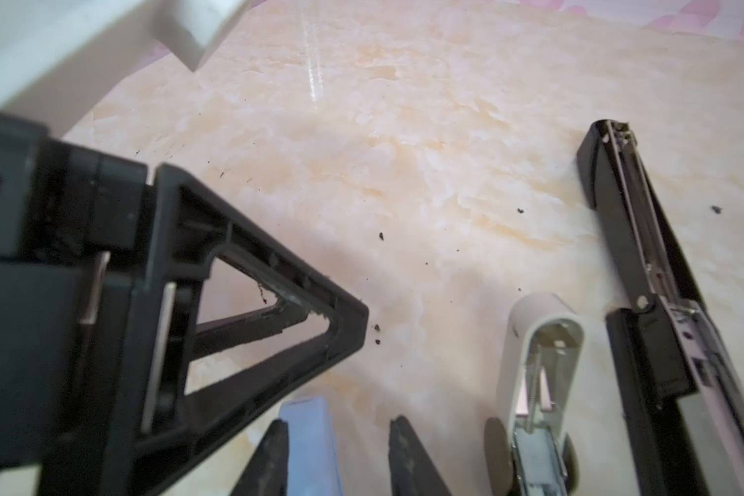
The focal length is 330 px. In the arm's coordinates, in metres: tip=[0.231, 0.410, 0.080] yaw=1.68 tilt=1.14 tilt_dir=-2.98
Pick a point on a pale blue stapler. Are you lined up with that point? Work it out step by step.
Pale blue stapler: pixel (311, 452)
Spot straight below the gripper: (349, 469)
Offset right in the image ~ -0.013 m
Offset up in the image ~ 0.002 m
Image right, in the arm's axes = (cos(yaw), sin(yaw)) = (cos(1.68), sin(1.68)) = (-0.109, 0.994)
Image up, in the arm's axes = (-sin(yaw), cos(yaw)) = (-0.994, -0.109)
Move = offset right * image right + offset up * image up = -0.013 * (-0.109, 0.994) + 0.002 * (-0.994, -0.109) = (-0.001, -0.013) m
New position = tip + move = (0.231, 0.410) + (-0.001, -0.013) = (0.230, 0.397) m
Distance to move = sqrt((-0.001)**2 + (-0.013)**2) = 0.013 m
Lined up (within 0.02 m)? 0.013 < 0.02, so yes
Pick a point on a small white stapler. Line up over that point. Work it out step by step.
Small white stapler: pixel (540, 340)
Spot straight below the gripper: (349, 469)
Offset right in the image ~ 0.077 m
Offset up in the image ~ 0.032 m
Image right, in the arm's axes = (cos(yaw), sin(yaw)) = (cos(1.68), sin(1.68)) = (-0.109, 0.994)
Image up, in the arm's axes = (-sin(yaw), cos(yaw)) = (-0.994, -0.109)
Move = offset right * image right + offset up * image up = 0.077 * (-0.109, 0.994) + 0.032 * (-0.994, -0.109) = (-0.040, 0.073) m
New position = tip + move = (0.231, 0.410) + (-0.040, 0.073) = (0.191, 0.483) m
Distance to move = sqrt((-0.040)**2 + 0.073**2) = 0.083 m
Lined up to begin with (within 0.02 m)? 0.083 >= 0.02, so no
